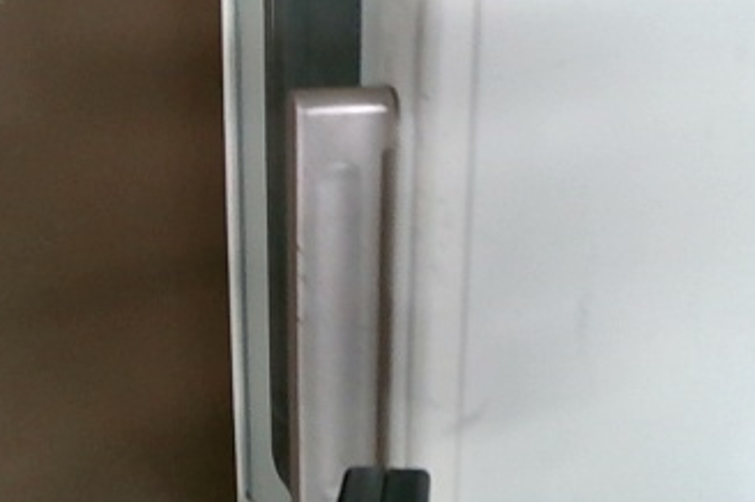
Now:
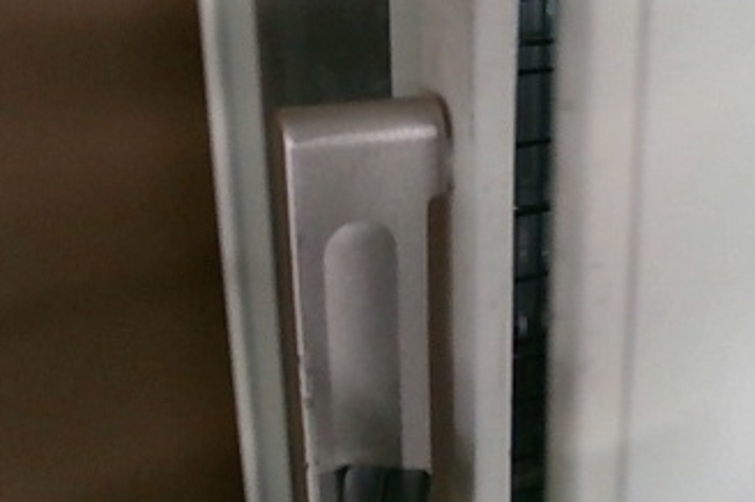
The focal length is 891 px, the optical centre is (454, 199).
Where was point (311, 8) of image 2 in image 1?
[296, 27]
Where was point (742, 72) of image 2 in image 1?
[554, 84]
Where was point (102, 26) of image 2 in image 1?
[147, 32]
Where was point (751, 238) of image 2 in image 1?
[564, 197]
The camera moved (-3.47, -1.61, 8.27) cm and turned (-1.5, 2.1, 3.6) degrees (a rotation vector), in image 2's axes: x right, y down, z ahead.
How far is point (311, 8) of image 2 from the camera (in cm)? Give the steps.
Same point in image 1: (296, 27)
Lens distortion: small
With the camera's turn undone = (296, 27) rotated by (1.5, -2.1, -3.6) degrees = (250, 13)
Shift in x = 250 - 311 = -61 px
Pixels from centre = 250 - 454 = -204 px
Depth = (focal length * move right - pixels from centre * move ahead) / shift = (891 * (-3.47) - (-204) * 8.27) / (-61) = (-3091.77 - (-1687.08)) / (-61) = -1404.69 / (-61) = 23.0 cm
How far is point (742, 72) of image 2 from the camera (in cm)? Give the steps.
Same point in image 1: (554, 84)
Lens distortion: small
With the camera's turn undone = (554, 84) rotated by (1.5, -2.1, -3.6) degrees = (513, 56)
Shift in x = 513 - 742 = -229 px
Pixels from centre = 513 - 454 = 59 px
Depth = (focal length * move right - pixels from centre * move ahead) / shift = (891 * (-3.47) - 59 * 8.27) / (-229) = (-3091.77 - 487.93) / (-229) = -3579.7 / (-229) = 15.6 cm
